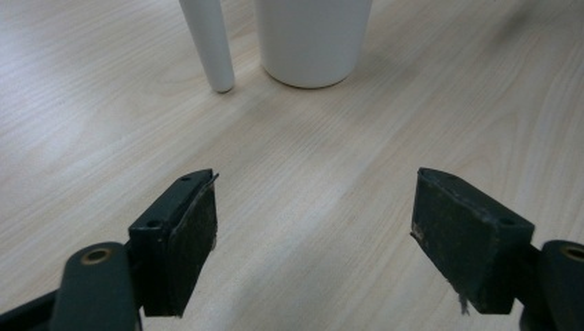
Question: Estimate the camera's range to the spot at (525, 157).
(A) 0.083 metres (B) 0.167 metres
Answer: (B) 0.167 metres

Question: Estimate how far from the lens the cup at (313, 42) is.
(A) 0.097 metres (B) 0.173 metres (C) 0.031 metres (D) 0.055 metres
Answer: (B) 0.173 metres

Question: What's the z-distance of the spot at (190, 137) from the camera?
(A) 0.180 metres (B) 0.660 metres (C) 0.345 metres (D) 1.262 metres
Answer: (A) 0.180 metres

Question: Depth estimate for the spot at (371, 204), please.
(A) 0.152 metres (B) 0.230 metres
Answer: (A) 0.152 metres

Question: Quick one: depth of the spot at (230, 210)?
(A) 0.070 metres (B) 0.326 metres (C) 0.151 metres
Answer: (C) 0.151 metres

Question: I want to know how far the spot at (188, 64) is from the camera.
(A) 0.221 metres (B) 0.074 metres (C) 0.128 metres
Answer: (A) 0.221 metres

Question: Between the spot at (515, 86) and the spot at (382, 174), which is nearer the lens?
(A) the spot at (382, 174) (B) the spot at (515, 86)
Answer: (A) the spot at (382, 174)

